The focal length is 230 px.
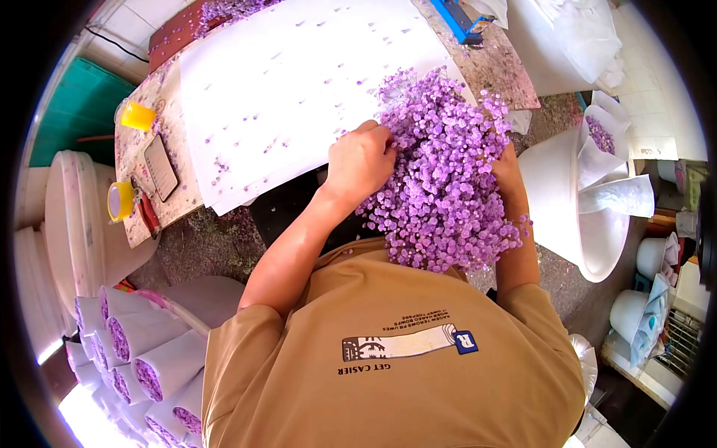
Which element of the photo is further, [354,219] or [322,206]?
[354,219]

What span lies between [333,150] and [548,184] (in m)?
1.168

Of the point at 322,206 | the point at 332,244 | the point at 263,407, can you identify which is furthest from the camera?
the point at 332,244

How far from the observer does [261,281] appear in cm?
29.0

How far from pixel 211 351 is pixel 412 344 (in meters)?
0.278

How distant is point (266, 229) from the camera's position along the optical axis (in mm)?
482

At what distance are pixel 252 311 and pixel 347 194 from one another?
0.203 m

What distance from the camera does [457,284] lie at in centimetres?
29.0

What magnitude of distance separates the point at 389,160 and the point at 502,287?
30.5 centimetres

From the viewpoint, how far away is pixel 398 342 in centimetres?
21.5

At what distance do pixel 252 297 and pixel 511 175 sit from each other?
41.2cm

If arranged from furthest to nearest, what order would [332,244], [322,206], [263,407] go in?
[332,244] → [322,206] → [263,407]

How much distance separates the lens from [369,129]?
281mm

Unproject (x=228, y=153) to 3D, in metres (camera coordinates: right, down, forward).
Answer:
(-0.274, -0.158, 0.378)

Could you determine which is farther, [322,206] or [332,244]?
[332,244]

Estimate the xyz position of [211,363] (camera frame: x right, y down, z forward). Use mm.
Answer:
(-211, 178, 223)

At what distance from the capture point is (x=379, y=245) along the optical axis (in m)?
0.373

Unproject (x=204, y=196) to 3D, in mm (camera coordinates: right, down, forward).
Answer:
(-332, -74, 381)

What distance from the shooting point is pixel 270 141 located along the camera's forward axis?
380mm

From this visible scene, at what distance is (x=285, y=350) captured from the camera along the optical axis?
205 mm

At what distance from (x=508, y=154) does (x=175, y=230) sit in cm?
148.7

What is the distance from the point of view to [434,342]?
0.207m

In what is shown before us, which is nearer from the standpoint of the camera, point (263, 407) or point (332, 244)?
point (263, 407)
